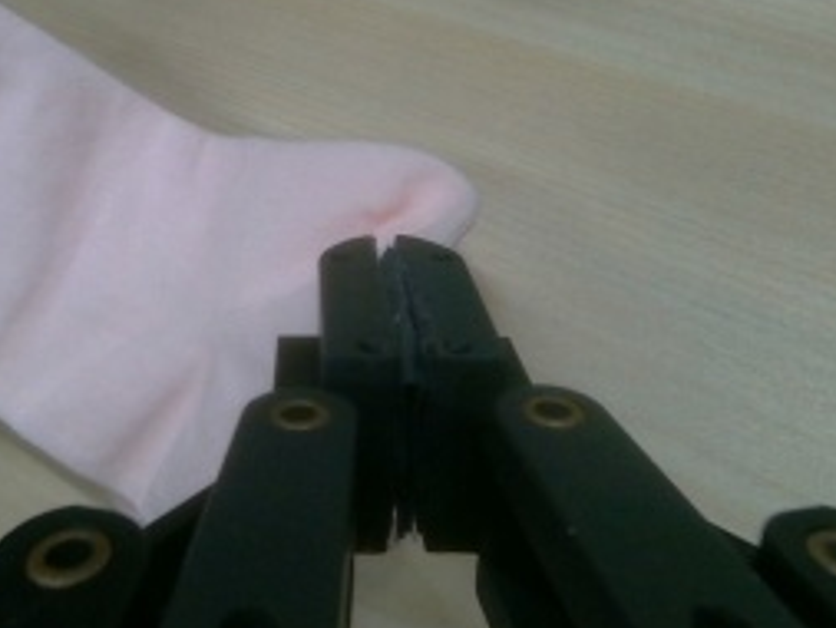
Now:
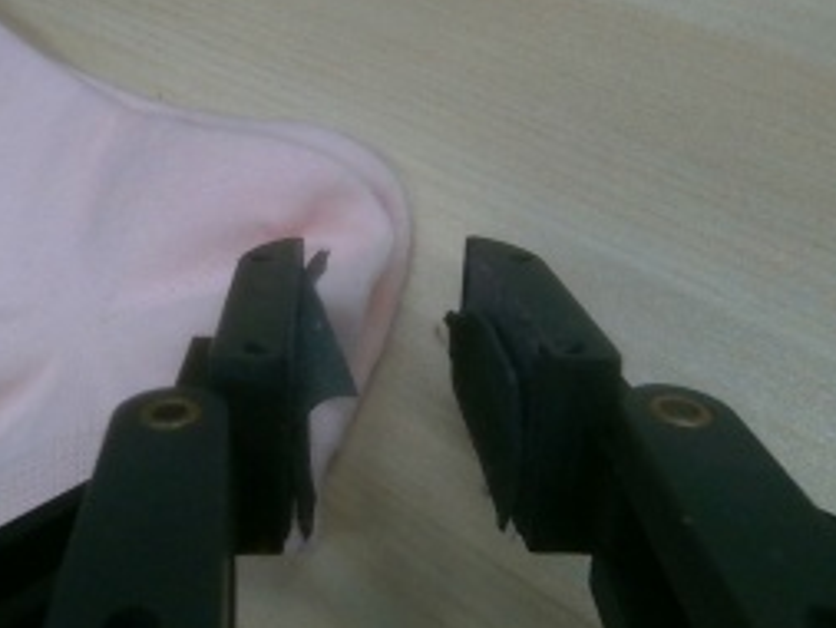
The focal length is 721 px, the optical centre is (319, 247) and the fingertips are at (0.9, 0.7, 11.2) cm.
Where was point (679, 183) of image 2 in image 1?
[692, 227]
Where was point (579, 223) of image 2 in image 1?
[611, 264]
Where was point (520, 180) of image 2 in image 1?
[560, 230]
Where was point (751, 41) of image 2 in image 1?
[751, 104]
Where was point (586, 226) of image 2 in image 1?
[617, 266]
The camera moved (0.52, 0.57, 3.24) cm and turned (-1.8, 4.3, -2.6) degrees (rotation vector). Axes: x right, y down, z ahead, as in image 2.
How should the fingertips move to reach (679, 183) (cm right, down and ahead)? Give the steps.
Match in image 1: (692, 227)
Lens distortion: small
With the camera's turn undone = (692, 227) rotated by (1.8, -4.3, 2.6) degrees = (627, 221)
Disparity in x = 627 - 679 = -52 px
Pixels from centre = 627 - 319 = 308 px
Depth = (focal length * move right - pixels from centre * move ahead) / disparity = (721 * 0.52 - 308 * 3.24) / (-52) = (374.92 - 997.92) / (-52) = -623 / (-52) = 12.0 cm
Right of the camera = (x - centre x) * depth / focal length = (679 - 319) * 12.0 / 721 = 6.0 cm
Down from the camera = (y - centre y) * depth / focal length = (183 - 247) * 12.0 / 721 = -1.1 cm
From the fingertips = (right, down, depth) - fingertips = (6.0, -1.1, 12.0) - (0.9, 0.7, 11.2) = (5.1, -1.8, 0.8) cm
Between the fingers? no
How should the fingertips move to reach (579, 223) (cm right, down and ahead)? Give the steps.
Match in image 1: (611, 264)
Lens distortion: small
With the camera's turn undone = (611, 264) rotated by (1.8, -4.3, 2.6) degrees = (549, 253)
Disparity in x = 549 - 579 = -30 px
Pixels from centre = 549 - 319 = 230 px
Depth = (focal length * move right - pixels from centre * move ahead) / disparity = (721 * 0.52 - 230 * 3.24) / (-30) = (374.92 - 745.2) / (-30) = -370.28 / (-30) = 12.3 cm
Right of the camera = (x - centre x) * depth / focal length = (579 - 319) * 12.3 / 721 = 4.4 cm
Down from the camera = (y - centre y) * depth / focal length = (223 - 247) * 12.3 / 721 = -0.4 cm
From the fingertips = (right, down, depth) - fingertips = (4.4, -0.4, 12.3) - (0.9, 0.7, 11.2) = (3.5, -1.1, 1.1) cm
Between the fingers? maybe
